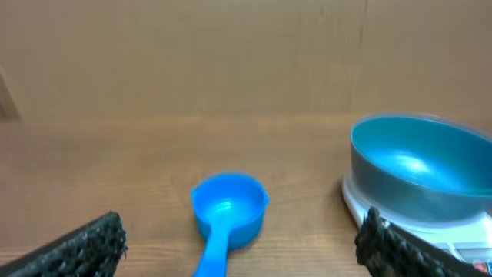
Q: In the eye-in-hand camera, how far vertically is the white scale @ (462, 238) from the gripper's approach line, in inches?
A: 5.7 in down
Q: Looking at the image, is the white scale situated on the gripper's left or right?
A: right
Q: How far should I advance the hand so its fingertips are level with the small blue scoop @ (229, 197), in inches?
A: 7.8 in
Q: What forward distance along the gripper's axis separates the fingertips from the white scale, in inches?
A: 5.0 in
